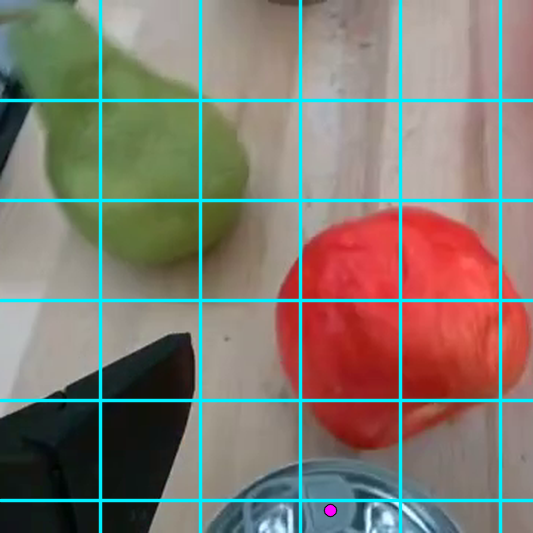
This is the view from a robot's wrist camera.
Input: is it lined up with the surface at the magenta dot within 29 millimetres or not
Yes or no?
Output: no
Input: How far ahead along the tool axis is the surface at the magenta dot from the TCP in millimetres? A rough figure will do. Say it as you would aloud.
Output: ten millimetres
